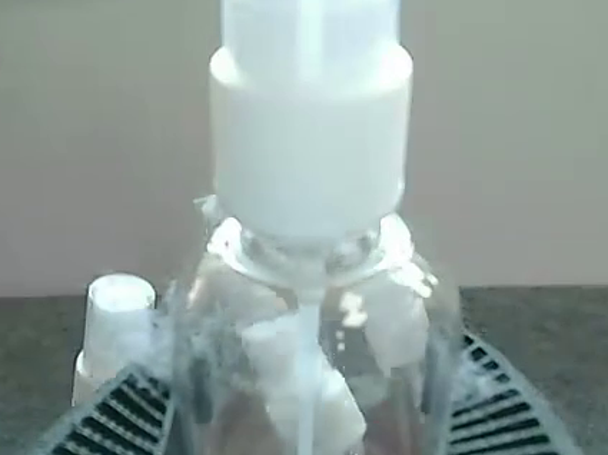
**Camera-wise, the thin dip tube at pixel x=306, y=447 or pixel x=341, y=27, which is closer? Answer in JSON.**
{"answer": "pixel x=341, y=27"}

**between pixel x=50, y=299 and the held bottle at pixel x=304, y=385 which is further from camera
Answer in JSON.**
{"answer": "pixel x=50, y=299"}

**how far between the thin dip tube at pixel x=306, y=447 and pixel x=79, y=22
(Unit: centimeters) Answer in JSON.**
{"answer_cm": 34.7}

